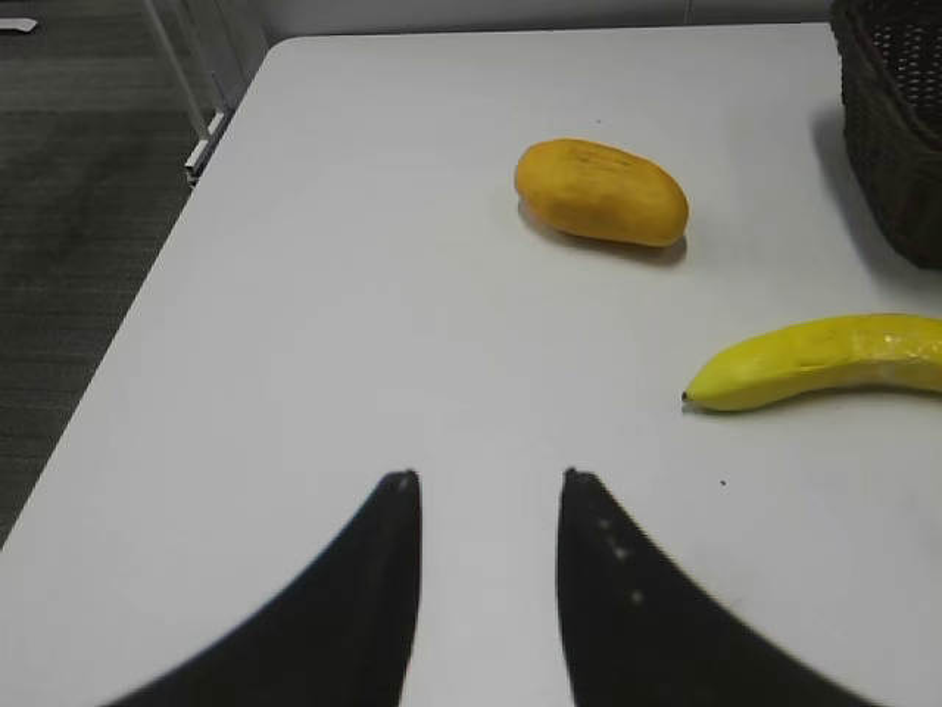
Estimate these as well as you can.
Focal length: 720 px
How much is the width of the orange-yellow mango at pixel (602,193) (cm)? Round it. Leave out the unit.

6

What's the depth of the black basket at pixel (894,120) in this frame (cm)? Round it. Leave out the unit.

39

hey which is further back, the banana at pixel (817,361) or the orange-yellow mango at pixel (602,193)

orange-yellow mango

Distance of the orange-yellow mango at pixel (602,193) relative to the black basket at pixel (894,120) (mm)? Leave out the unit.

154

